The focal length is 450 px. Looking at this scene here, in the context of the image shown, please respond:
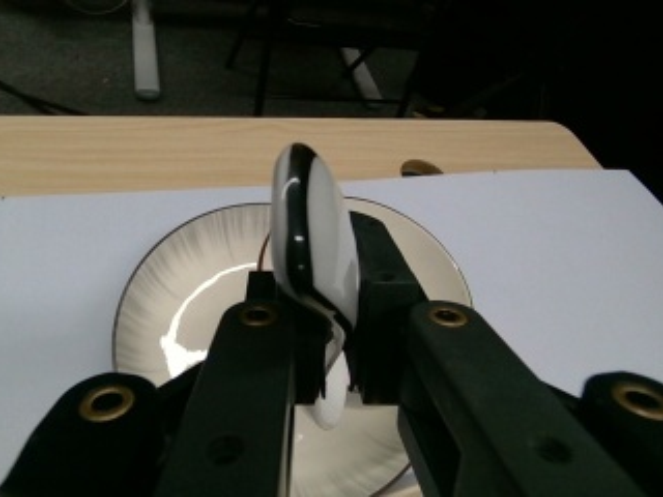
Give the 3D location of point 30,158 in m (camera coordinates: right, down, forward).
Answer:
(-0.228, -0.068, 0.321)

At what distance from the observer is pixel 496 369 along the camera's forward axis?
64 millimetres

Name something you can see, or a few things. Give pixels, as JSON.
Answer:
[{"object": "spoon", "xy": [309, 235]}]

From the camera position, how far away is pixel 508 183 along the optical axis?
1.416ft

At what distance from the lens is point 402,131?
478 mm

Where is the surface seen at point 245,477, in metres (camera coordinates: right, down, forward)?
(-0.009, 0.024, 0.047)

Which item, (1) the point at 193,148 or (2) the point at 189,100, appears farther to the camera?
(2) the point at 189,100

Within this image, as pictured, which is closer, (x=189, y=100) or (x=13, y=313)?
(x=13, y=313)

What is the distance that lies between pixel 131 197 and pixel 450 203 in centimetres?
25.6

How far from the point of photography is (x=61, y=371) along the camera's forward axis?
228 mm

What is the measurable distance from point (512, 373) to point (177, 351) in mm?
218

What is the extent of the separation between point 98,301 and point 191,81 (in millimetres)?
1272

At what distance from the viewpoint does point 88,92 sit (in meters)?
1.23

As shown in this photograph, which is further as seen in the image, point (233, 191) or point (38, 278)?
point (233, 191)

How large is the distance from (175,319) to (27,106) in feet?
3.99

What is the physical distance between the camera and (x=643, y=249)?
440 millimetres

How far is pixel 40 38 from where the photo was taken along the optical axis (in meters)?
1.29

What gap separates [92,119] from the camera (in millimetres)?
361
